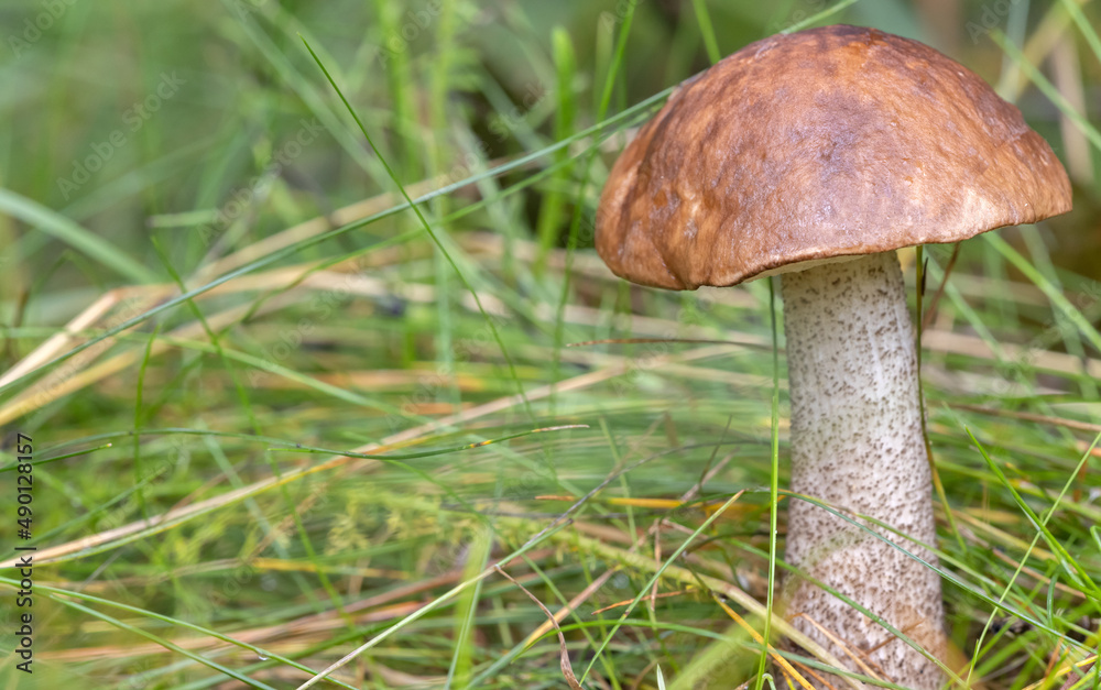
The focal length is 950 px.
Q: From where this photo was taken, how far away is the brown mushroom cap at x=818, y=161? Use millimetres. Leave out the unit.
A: 172
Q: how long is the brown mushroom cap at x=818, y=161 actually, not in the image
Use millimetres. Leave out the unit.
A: 82
